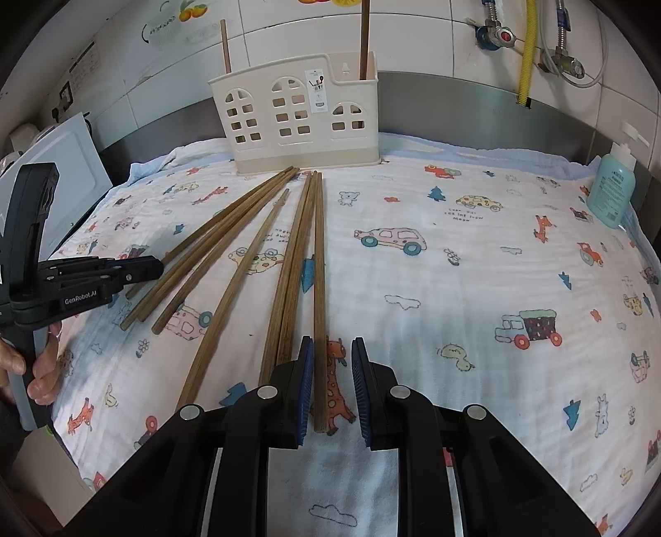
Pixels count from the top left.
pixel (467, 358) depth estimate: 12cm
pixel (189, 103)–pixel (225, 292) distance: 45cm
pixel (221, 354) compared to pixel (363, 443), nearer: pixel (363, 443)
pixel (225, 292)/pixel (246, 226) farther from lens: pixel (246, 226)
